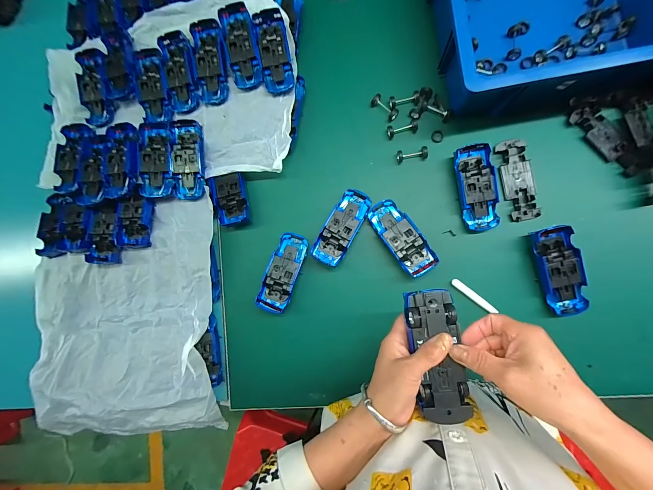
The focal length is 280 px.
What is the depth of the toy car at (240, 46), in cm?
49.4
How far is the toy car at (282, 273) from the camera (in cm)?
47.9
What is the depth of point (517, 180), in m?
0.435
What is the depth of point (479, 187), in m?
0.424
